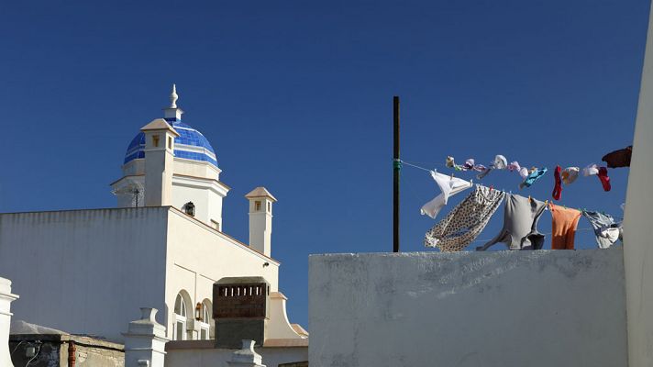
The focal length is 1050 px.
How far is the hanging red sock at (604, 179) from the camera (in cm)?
1295.3
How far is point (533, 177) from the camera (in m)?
13.62
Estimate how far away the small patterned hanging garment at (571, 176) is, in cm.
1333.6
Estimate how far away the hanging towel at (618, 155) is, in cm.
1214.1
